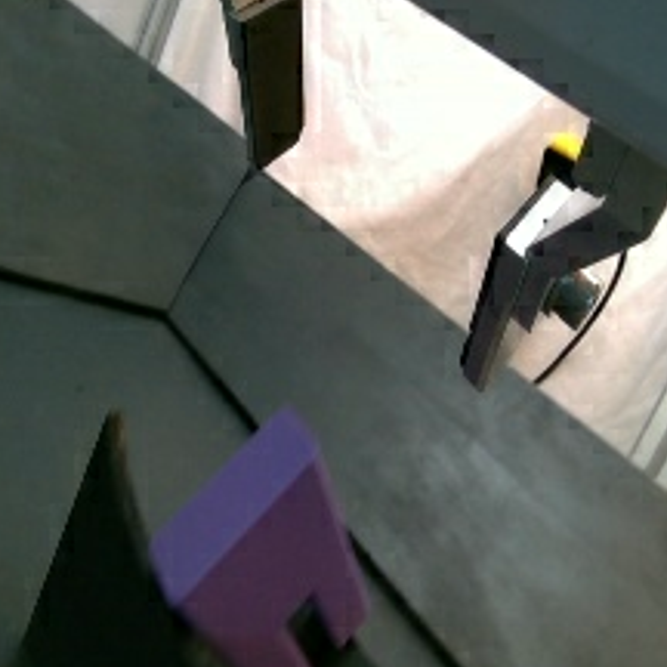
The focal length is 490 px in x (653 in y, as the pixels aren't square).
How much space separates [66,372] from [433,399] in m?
0.288

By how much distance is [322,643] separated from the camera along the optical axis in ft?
0.720

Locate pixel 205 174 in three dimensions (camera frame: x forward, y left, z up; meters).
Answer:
(0.563, 0.149, 0.139)

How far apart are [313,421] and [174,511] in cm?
15.5

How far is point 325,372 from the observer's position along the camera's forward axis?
0.445 meters

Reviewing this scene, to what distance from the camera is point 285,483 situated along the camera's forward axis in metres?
0.145

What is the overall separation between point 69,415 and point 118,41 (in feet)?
1.057

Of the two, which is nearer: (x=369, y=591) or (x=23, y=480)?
(x=23, y=480)

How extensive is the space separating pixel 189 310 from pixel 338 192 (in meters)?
0.252

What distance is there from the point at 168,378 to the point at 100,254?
110 millimetres

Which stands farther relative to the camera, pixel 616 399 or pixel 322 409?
pixel 616 399

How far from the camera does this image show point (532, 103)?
1.809ft

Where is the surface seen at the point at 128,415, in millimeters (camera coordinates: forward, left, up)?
(329, 140, -42)

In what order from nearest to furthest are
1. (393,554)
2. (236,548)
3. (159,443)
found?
(236,548) < (159,443) < (393,554)

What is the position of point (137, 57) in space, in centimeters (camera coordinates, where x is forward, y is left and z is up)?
(49.7, 20.3, 21.4)

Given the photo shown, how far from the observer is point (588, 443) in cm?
40.2

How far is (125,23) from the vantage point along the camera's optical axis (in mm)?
895

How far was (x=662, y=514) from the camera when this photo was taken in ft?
1.204

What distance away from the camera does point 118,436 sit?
0.546 feet

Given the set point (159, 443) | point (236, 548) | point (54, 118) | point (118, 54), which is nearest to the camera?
point (236, 548)

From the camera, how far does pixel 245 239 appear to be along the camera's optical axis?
554 millimetres

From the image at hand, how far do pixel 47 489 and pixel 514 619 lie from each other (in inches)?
11.52

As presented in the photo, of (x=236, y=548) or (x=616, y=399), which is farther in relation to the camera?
(x=616, y=399)
